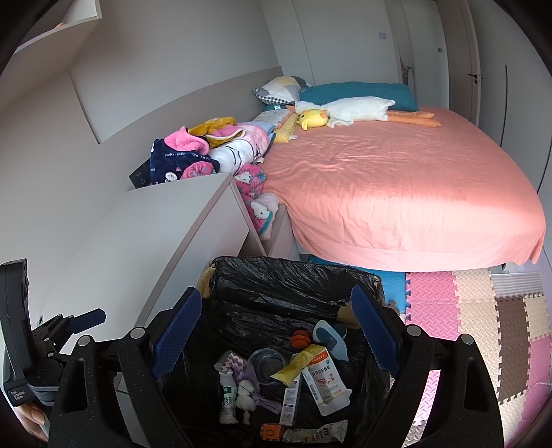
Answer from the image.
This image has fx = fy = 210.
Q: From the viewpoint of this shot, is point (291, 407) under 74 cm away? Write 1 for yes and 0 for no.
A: 1
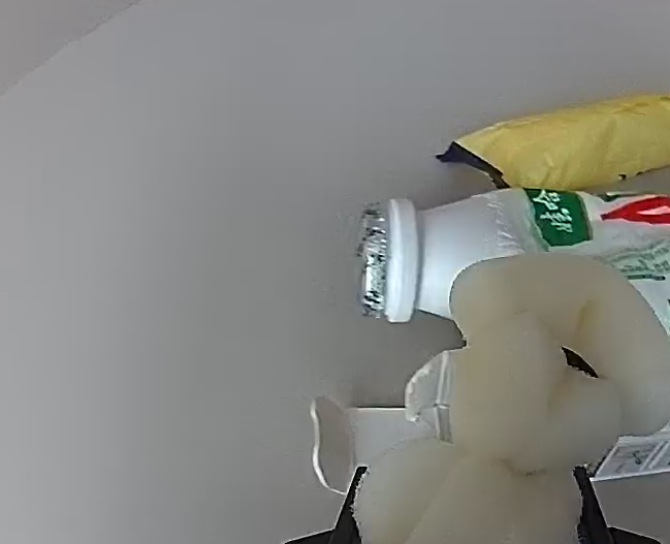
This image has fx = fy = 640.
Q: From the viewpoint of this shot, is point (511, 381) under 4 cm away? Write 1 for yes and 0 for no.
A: 0
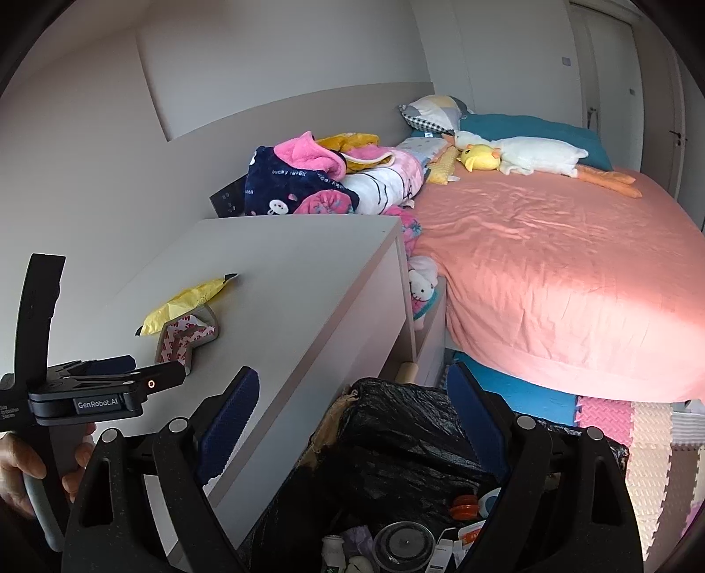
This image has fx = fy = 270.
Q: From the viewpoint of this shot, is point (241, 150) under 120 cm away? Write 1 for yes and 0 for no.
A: 1
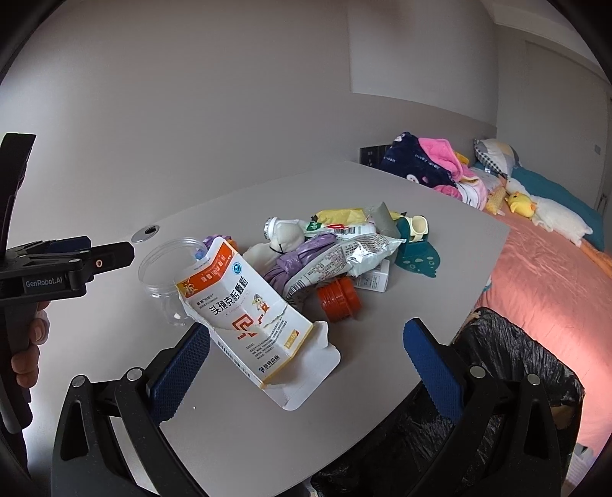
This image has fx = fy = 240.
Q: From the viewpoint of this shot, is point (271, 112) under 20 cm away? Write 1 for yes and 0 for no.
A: 0
